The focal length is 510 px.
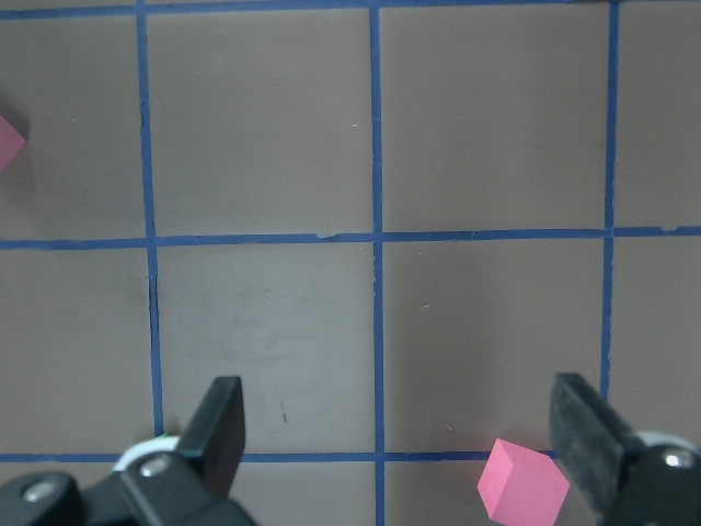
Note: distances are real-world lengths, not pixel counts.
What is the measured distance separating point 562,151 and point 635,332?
8.04 inches

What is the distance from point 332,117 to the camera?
52.4 cm

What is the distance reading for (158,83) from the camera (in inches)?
20.61

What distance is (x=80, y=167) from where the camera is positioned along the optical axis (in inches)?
20.90

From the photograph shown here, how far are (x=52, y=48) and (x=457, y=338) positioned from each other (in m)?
0.513

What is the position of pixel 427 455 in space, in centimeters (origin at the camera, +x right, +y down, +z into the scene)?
(7.3, 20.8, 54.9)

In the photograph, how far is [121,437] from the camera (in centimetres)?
55.2

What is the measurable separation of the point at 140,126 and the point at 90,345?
9.36 inches

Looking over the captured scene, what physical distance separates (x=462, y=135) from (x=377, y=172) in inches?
3.73

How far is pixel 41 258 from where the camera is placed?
1.767ft

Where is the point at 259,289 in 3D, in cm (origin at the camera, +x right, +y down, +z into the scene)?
(-10.5, 3.0, 53.8)

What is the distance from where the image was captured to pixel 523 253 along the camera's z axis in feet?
1.742

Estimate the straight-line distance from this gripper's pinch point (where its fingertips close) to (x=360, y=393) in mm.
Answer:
399

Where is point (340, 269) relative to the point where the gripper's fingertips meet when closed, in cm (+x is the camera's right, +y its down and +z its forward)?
(-3.2, -3.1, 37.6)

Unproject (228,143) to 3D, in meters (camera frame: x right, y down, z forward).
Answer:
(-0.135, -0.122, 0.527)

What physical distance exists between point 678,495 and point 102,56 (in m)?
0.593

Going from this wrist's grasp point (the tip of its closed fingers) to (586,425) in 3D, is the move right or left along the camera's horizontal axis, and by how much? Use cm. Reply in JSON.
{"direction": "right", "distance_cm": 4.2}

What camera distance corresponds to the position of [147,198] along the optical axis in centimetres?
53.3

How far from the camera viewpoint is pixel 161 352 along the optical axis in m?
0.545

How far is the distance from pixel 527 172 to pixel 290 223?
0.249m

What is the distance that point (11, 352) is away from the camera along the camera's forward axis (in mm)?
547

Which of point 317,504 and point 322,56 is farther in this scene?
point 317,504

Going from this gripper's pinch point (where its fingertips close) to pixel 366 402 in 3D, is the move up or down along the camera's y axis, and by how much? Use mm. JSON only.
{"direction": "down", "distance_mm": 112}
